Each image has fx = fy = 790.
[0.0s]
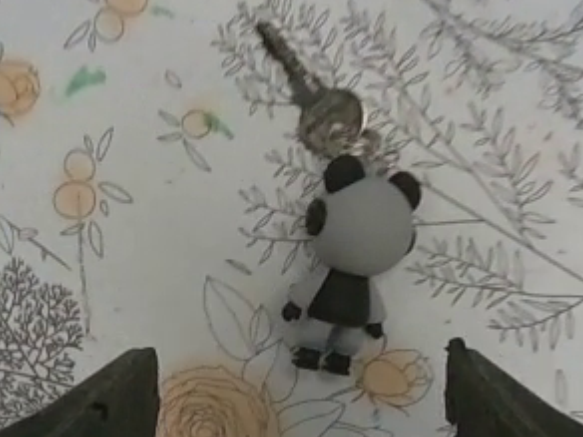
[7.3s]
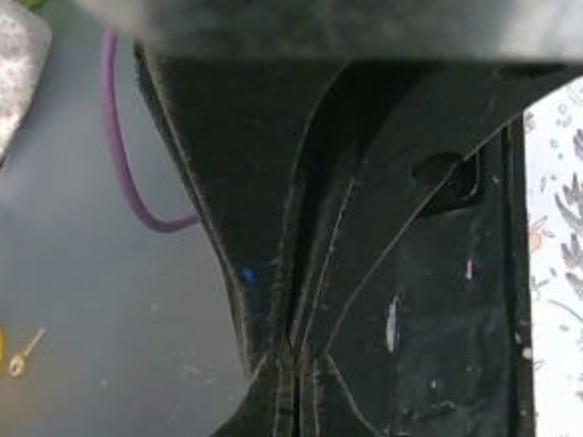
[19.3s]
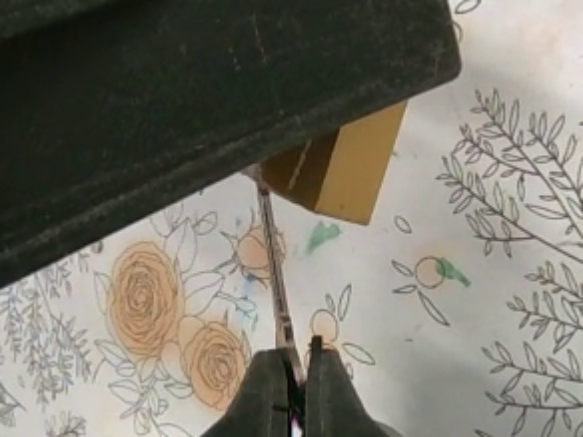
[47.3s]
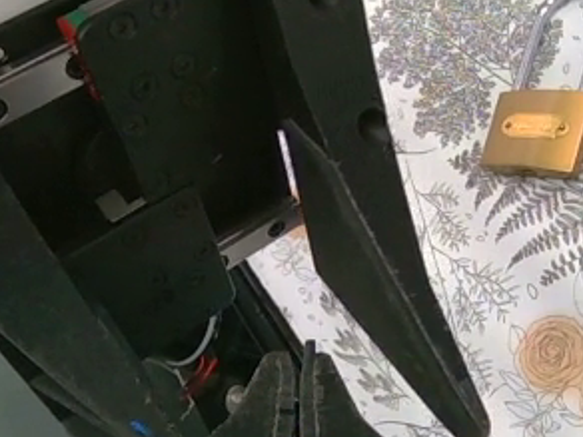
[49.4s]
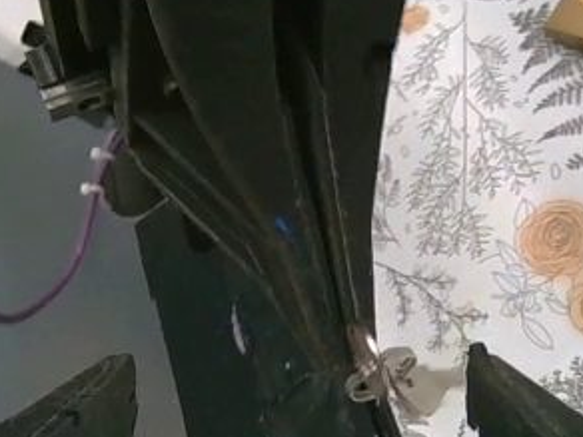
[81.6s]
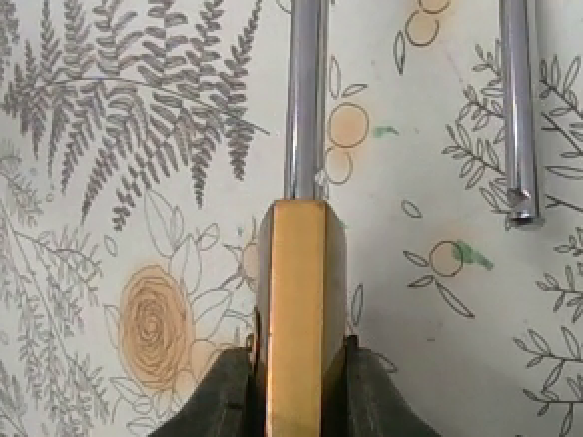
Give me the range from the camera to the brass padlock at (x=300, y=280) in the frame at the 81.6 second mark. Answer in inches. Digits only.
4.7
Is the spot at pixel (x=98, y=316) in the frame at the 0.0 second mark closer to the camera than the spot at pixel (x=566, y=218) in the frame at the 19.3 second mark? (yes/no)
No
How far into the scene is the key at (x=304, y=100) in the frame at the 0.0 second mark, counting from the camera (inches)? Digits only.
8.8
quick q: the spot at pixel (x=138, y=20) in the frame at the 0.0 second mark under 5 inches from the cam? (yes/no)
No
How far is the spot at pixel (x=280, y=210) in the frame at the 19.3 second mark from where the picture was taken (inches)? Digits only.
9.0
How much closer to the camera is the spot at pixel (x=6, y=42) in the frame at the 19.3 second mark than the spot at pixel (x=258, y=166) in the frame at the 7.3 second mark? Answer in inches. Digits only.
1.1
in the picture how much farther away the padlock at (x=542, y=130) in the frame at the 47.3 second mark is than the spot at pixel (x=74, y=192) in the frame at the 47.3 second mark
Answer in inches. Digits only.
9.1
